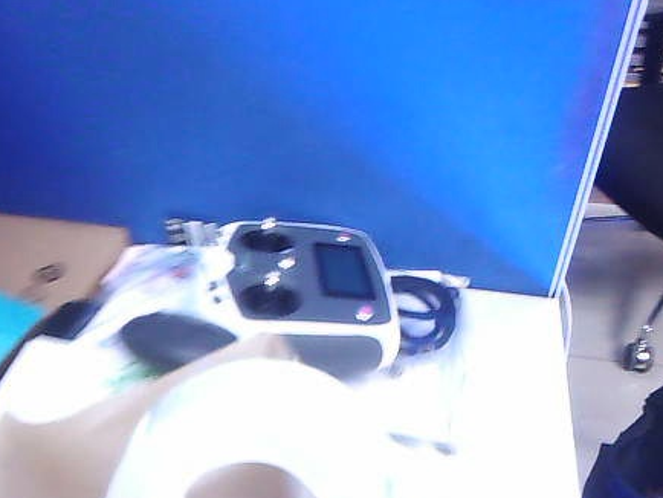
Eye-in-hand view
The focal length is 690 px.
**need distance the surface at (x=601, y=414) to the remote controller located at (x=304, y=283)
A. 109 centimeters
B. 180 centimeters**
A

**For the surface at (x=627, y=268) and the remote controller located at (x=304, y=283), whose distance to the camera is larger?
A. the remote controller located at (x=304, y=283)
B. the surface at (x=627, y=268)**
B

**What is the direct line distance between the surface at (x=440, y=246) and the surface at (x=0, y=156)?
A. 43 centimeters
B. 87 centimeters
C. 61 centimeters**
A

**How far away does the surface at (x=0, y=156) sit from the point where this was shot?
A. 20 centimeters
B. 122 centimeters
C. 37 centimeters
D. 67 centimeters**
D

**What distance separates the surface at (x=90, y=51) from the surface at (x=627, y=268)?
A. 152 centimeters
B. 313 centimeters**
A

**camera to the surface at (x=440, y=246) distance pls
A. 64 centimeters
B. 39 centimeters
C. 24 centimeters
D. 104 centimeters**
A

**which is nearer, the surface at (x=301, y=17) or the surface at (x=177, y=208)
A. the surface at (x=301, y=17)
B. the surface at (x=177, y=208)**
A

